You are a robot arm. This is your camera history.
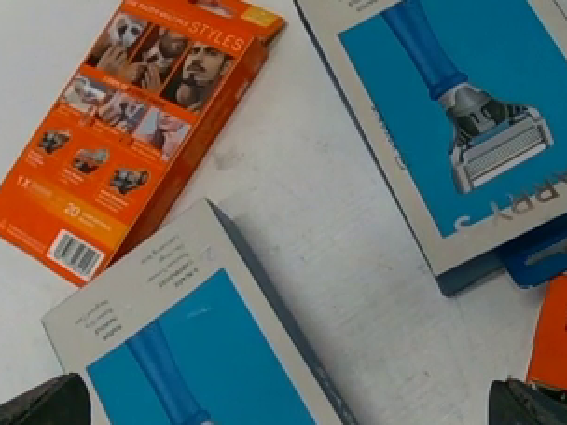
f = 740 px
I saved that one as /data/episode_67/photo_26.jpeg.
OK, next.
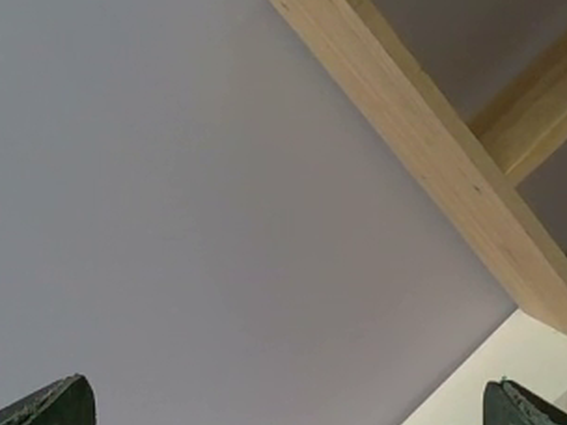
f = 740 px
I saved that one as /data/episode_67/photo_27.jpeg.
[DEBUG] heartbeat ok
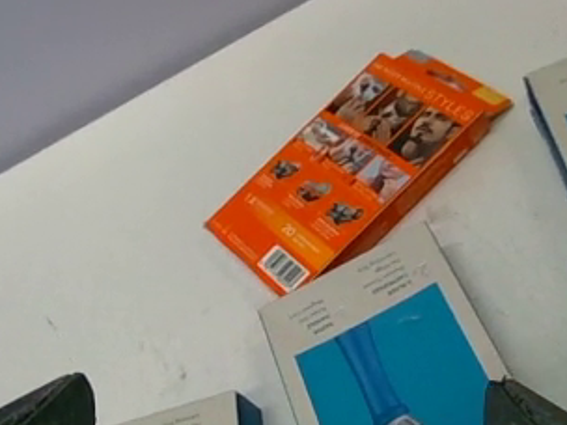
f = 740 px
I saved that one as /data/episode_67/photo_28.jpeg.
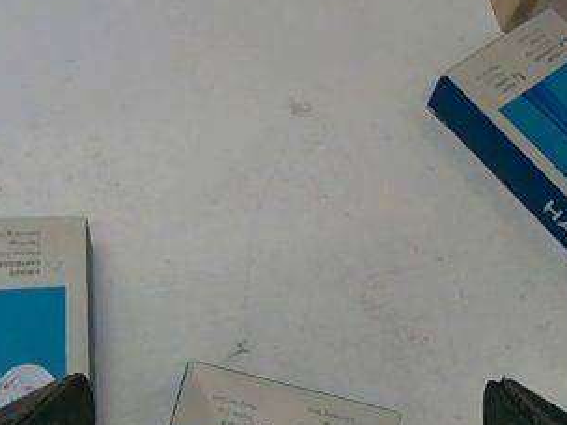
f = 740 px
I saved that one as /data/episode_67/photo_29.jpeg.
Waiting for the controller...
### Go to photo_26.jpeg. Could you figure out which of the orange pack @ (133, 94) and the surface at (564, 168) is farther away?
The orange pack @ (133, 94) is deeper.

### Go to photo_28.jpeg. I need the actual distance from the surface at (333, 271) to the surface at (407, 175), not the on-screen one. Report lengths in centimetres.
It's about 7.9 cm.

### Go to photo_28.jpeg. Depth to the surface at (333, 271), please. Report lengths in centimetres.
Depth: 42.8 cm.

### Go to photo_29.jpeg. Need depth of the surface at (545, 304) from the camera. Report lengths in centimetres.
Depth: 44.3 cm.

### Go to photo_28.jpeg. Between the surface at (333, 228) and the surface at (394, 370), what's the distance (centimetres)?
Estimated: 11.0 cm.

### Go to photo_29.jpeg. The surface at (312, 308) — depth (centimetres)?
It's about 42.1 cm away.

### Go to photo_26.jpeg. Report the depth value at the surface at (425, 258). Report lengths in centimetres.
It's 33.3 cm away.

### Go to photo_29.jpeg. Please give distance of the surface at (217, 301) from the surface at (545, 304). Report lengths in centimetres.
That's roughly 20.1 cm.

